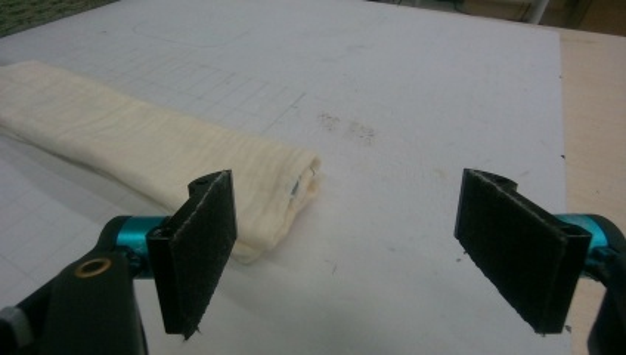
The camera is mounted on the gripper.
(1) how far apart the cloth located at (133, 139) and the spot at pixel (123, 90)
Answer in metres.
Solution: 0.10 m
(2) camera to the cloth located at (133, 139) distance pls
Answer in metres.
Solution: 0.21 m
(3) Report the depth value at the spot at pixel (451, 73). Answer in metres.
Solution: 0.30 m
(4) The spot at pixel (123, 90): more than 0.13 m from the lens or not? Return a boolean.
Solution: True
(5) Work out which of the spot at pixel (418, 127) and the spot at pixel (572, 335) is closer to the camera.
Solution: The spot at pixel (572, 335)
